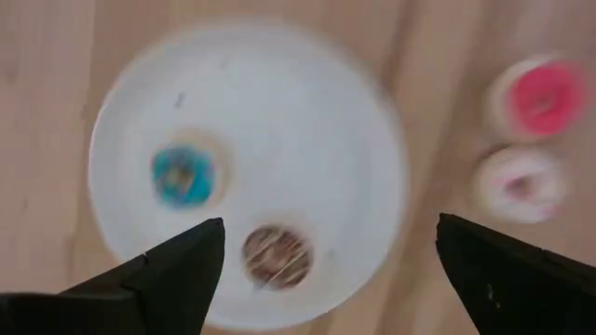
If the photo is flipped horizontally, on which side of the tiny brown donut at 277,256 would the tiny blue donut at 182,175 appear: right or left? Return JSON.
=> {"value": "right"}
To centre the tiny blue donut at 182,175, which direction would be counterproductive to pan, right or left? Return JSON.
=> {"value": "right"}
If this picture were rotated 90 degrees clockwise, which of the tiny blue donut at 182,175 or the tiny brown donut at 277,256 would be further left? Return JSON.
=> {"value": "the tiny brown donut"}
